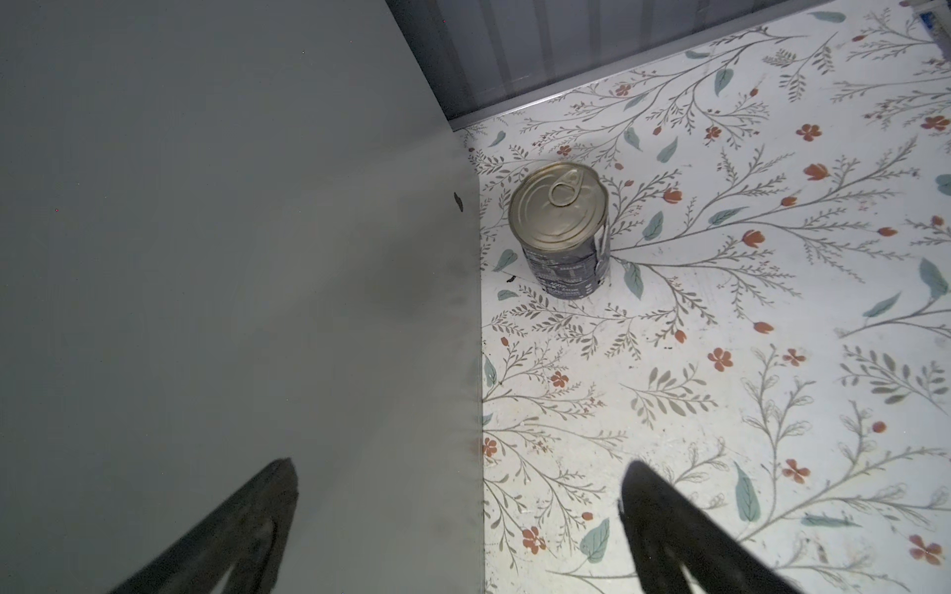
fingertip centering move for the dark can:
Right: 3 in / up: 1 in
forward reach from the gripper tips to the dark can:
7 in
